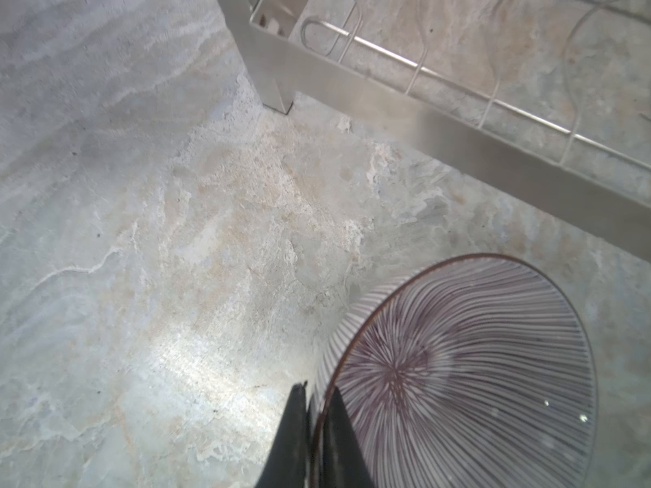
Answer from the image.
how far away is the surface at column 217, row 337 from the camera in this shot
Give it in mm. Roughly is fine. 169 millimeters
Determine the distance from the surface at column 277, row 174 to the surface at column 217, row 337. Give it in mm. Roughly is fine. 105 millimeters
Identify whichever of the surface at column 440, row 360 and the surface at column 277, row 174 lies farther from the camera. The surface at column 277, row 174
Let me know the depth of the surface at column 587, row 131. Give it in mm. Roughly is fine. 170 millimeters
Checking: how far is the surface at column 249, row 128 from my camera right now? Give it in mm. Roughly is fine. 187 millimeters
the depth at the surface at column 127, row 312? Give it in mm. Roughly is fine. 175 millimeters
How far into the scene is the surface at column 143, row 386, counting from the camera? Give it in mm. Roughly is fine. 168 millimeters
